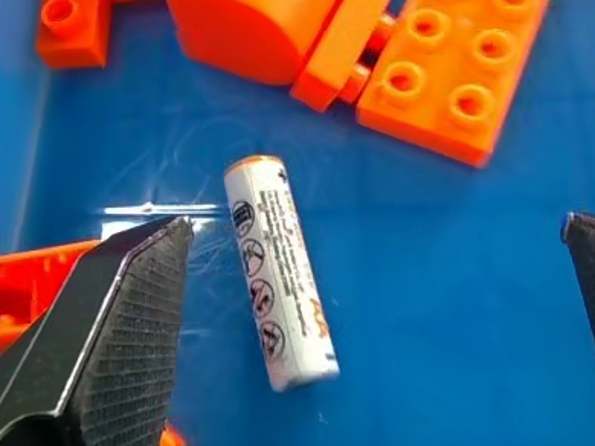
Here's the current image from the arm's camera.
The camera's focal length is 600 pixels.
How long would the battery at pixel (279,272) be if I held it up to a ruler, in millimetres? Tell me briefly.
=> Physically, the battery at pixel (279,272) is about 49 mm in length.
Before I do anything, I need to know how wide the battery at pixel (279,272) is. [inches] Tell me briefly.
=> The battery at pixel (279,272) measures 0.5 in across.
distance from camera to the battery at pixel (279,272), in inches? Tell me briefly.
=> Along the camera's viewing axis, the battery at pixel (279,272) is 4.8 in out.
